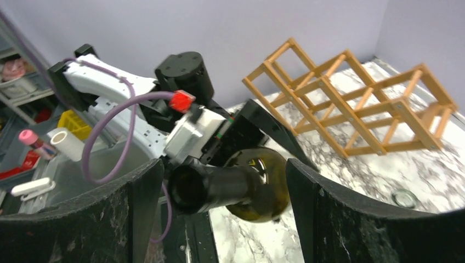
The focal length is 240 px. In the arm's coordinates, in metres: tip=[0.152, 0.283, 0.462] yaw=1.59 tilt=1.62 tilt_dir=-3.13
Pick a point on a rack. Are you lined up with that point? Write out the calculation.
Rack: at (394, 109)
Spot straight below the gripper: (232, 182)
Error right in the picture ≈ 0.276 m
Error up in the picture ≈ 0.253 m
Picture right, in the arm's axes = (cos(yaw), sin(yaw)) = (cos(1.59), sin(1.59)) = (-0.019, 1.000)
Picture up, in the arm's axes = (-sin(yaw), cos(yaw)) = (-1.000, -0.019)
Move = error right * picture right + error up * picture up = 0.276 * (-0.019, 1.000) + 0.253 * (-1.000, -0.019) = (-0.258, 0.271) m
New position = tip + move = (0.152, 0.283) + (-0.258, 0.271) = (-0.106, 0.554) m
Distance to move = sqrt((-0.258)^2 + 0.271^2) = 0.374 m
Lined up (within 0.02 m)? 0.374 >= 0.02, so no
